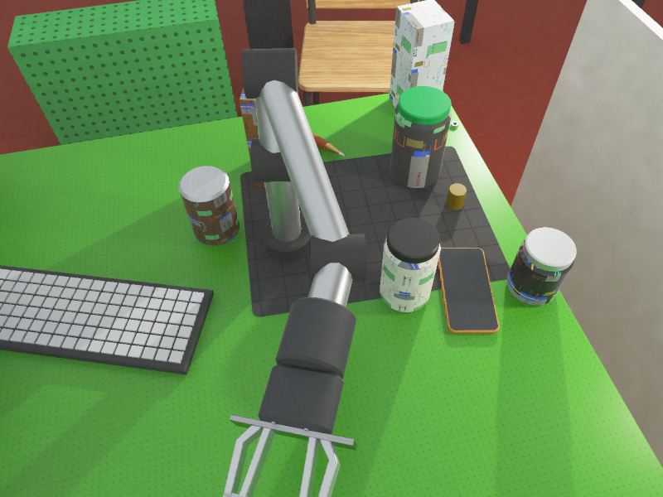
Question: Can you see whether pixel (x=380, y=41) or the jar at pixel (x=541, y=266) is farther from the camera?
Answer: Pixel (x=380, y=41).

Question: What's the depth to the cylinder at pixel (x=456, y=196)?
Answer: 33.9 in.

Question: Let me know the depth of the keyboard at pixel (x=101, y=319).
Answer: 29.8 in.

